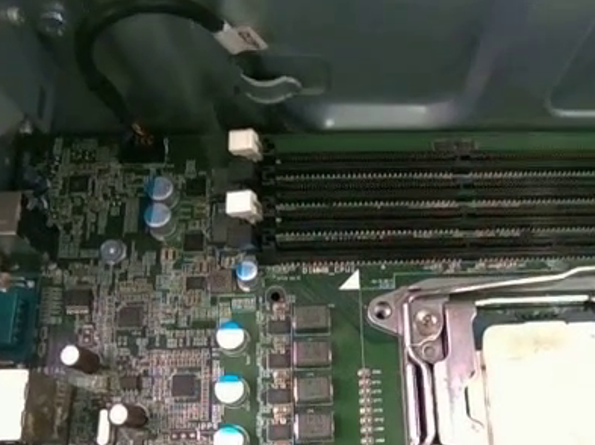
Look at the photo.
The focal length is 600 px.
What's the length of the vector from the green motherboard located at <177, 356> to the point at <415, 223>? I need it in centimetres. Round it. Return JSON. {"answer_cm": 8}
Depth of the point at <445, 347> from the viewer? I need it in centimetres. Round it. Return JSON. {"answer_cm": 17}
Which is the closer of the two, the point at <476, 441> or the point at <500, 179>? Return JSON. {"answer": "point at <476, 441>"}
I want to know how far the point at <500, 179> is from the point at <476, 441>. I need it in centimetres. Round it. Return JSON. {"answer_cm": 9}
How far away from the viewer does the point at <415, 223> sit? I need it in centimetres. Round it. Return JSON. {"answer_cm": 19}
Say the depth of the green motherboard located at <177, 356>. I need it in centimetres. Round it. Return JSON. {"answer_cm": 18}
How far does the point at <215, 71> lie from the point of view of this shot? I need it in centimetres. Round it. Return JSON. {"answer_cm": 18}
